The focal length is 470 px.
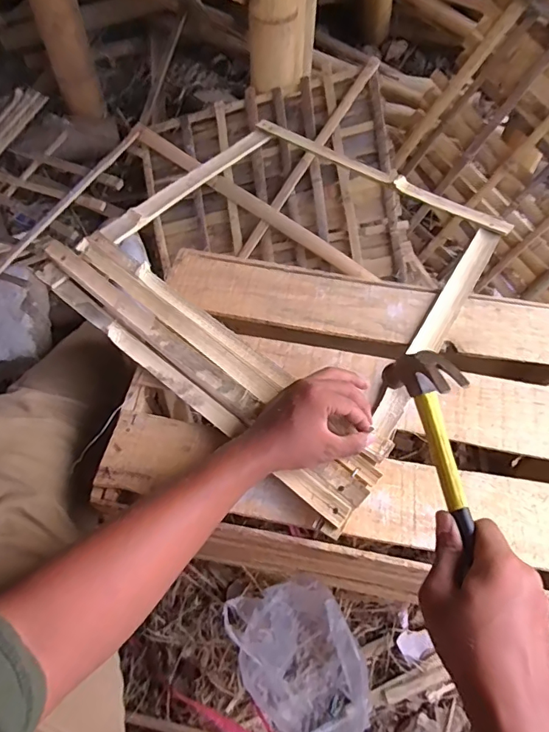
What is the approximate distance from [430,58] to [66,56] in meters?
1.16

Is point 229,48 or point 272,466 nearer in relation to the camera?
point 272,466

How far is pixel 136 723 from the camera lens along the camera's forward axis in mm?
647

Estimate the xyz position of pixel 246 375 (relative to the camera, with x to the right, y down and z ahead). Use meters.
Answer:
(-0.033, 0.011, 0.559)

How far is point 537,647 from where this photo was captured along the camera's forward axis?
30.7 cm

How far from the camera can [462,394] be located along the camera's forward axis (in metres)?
0.56

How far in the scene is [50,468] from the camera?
52.5 centimetres

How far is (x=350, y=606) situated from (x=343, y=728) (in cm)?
15.9

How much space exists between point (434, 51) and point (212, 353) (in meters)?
1.57

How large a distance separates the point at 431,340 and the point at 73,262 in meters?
0.48

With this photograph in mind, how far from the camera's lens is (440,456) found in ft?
1.22

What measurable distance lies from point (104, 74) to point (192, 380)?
1.30 m

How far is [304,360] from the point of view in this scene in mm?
590

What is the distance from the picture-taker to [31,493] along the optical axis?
1.617 feet

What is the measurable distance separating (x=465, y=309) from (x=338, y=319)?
171 mm

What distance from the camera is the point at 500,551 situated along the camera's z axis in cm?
33.0

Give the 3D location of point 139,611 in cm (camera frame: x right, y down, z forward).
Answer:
(-10.8, 19.7, 38.0)

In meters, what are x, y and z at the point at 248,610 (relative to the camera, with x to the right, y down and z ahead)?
(-0.038, 0.363, 0.705)

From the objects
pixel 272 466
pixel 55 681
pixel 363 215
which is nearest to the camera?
pixel 55 681

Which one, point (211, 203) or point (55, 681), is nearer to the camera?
point (55, 681)

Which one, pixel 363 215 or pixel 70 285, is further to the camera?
pixel 363 215

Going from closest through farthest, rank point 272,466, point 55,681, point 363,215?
point 55,681 → point 272,466 → point 363,215

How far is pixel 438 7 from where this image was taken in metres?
1.43
